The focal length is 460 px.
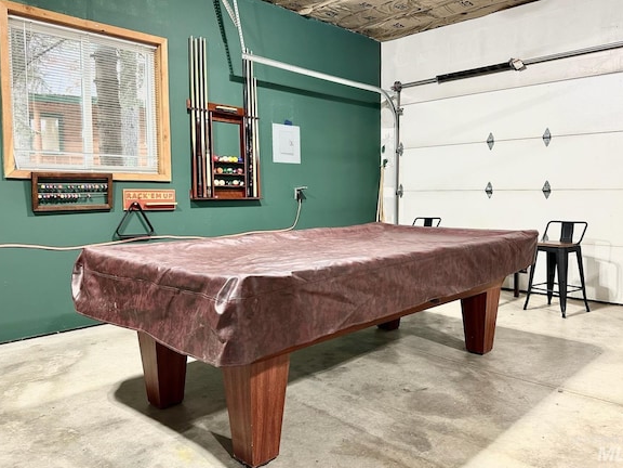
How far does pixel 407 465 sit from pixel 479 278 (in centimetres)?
102

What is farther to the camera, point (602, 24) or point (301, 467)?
point (602, 24)

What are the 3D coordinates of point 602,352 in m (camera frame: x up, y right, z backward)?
(-0.73, 1.80, -2.81)

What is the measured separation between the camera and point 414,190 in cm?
557

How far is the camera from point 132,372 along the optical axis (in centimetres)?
263

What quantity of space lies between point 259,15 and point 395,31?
71.3 inches

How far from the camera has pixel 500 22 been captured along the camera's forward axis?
4.75 m

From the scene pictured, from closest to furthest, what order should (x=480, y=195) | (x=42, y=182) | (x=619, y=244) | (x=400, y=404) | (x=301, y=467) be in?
(x=301, y=467) < (x=400, y=404) < (x=42, y=182) < (x=619, y=244) < (x=480, y=195)

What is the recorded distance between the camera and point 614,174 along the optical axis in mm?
4054

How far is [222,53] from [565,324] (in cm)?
370

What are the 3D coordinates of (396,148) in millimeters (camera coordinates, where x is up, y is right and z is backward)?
(1066, 1067, -5714)

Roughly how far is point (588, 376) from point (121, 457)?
2279mm

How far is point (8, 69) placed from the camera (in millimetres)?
3121

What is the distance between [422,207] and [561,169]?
159 centimetres

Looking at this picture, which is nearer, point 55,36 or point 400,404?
point 400,404

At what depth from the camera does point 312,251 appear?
2253 millimetres

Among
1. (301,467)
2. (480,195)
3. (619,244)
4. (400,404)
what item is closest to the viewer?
(301,467)

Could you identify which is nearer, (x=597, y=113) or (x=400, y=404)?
(x=400, y=404)

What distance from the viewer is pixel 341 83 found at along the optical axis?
17.1 ft

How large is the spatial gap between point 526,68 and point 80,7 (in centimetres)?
404

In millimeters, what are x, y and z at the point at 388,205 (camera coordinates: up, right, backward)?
(367, 990, -5835)

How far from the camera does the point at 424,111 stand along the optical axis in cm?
542

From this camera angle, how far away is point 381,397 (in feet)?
7.21
